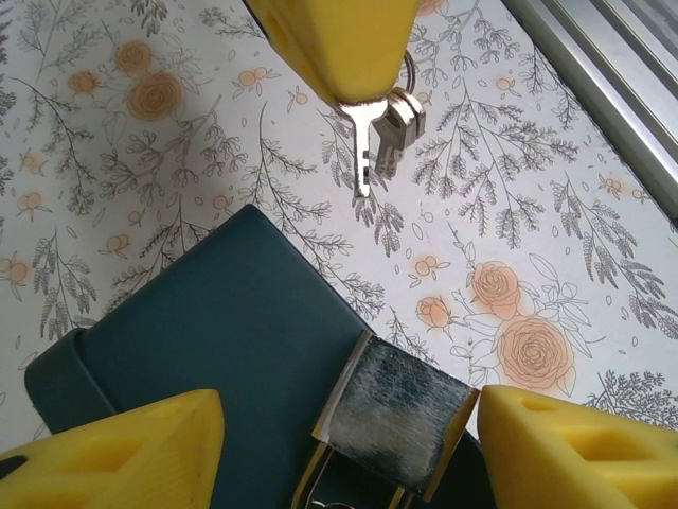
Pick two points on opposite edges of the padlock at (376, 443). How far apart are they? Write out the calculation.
Actual span ~ 2.8 cm
Endpoints: (321, 415), (442, 476)
Span in pixels = sqrt((442 - 321)**2 + (476 - 415)**2) = 136 px
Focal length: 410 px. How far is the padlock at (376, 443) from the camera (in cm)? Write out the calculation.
Distance = focal length * actual span / span in pixels = 410 * 2.8 / 136 = 8.4 cm
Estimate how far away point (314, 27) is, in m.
0.088
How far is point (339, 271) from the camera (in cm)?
24.2
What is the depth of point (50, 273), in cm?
24.9
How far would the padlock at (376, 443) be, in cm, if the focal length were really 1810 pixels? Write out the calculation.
Distance = focal length * actual span / span in pixels = 1810 * 2.8 / 136 = 37.3 cm
